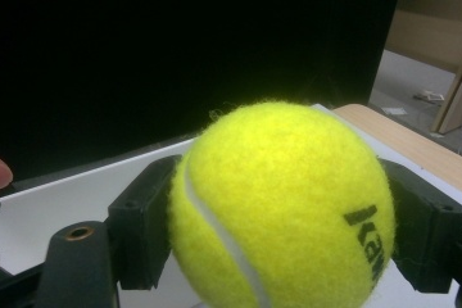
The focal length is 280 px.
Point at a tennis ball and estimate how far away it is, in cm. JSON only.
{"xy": [282, 222], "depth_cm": 5.9}
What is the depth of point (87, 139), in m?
1.128
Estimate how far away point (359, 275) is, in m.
0.066
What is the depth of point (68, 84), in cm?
96.1
